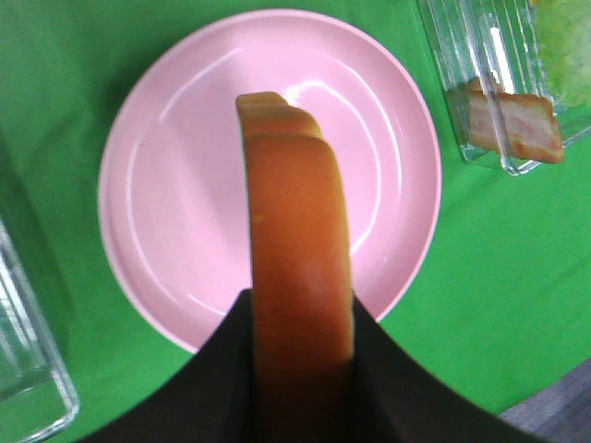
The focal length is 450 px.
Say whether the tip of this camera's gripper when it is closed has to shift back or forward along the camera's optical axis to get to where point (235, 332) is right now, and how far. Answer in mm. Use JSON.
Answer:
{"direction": "back", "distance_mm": 28}

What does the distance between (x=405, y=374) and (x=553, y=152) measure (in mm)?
237

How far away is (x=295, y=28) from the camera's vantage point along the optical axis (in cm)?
26.8

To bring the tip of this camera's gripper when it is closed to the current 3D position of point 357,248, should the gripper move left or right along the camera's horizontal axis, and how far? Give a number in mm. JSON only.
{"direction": "right", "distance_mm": 45}

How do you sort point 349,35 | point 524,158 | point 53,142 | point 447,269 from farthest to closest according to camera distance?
point 447,269
point 524,158
point 349,35
point 53,142

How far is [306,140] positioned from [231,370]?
46 mm

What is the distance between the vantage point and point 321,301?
8.1 centimetres

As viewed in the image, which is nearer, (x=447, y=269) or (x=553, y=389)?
(x=447, y=269)

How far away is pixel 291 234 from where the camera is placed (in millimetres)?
82

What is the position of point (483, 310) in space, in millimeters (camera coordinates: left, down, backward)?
(-155, 89, -375)

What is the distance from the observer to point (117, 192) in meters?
0.238

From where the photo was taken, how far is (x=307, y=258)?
8.2 cm

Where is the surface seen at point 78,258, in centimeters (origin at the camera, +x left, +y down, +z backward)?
(11.8, 3.2, -25.1)

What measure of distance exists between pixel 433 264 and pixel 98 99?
25.8cm

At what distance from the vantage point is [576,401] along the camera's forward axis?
0.439 m

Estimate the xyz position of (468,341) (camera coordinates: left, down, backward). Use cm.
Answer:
(-14.1, 11.4, -37.2)

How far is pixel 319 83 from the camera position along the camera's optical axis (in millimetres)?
288

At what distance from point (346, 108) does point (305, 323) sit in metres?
0.233

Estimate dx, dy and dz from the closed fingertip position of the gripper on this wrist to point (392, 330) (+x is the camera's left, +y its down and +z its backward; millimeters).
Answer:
(-74, 65, -220)

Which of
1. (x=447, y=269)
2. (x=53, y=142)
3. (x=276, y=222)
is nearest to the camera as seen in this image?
(x=276, y=222)

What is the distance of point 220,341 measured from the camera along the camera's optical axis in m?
0.090

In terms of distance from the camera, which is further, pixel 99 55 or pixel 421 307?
pixel 421 307

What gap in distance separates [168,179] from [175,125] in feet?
0.102

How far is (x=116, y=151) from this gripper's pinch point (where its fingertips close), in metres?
0.155

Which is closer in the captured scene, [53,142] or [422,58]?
[53,142]

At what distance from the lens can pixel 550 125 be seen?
261 millimetres

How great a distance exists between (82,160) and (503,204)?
0.312 m
